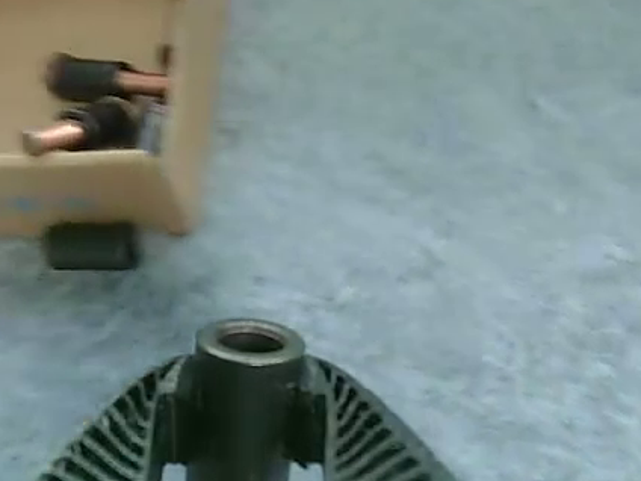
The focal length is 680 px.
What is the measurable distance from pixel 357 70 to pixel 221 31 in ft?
0.221

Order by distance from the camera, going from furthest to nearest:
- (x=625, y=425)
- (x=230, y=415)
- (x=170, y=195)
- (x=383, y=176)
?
(x=383, y=176), (x=170, y=195), (x=625, y=425), (x=230, y=415)

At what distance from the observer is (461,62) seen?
0.962 ft

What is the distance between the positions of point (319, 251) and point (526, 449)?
0.098m

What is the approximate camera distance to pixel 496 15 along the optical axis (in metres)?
0.303

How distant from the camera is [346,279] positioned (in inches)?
9.94

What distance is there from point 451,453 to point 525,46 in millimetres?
172

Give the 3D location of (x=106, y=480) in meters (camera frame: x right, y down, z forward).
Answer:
(-0.028, 0.032, 0.089)

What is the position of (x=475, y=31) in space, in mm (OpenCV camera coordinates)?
(67, -91, 301)

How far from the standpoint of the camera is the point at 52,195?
24.9cm

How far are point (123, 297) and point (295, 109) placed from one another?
0.108m

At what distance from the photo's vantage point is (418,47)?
301 mm

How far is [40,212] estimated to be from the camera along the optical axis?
0.261 metres

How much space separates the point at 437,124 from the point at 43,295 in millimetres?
173

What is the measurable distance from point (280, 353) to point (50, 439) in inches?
6.42

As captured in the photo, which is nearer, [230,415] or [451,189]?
[230,415]

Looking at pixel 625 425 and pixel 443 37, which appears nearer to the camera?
pixel 625 425

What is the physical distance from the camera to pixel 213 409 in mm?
111

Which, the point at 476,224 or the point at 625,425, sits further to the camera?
the point at 476,224

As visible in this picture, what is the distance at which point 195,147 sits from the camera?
0.272 m

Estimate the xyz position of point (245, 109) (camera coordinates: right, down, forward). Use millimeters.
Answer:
(-33, -57, 298)

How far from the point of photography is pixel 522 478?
0.212 metres

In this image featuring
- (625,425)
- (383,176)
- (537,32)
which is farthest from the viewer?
(537,32)
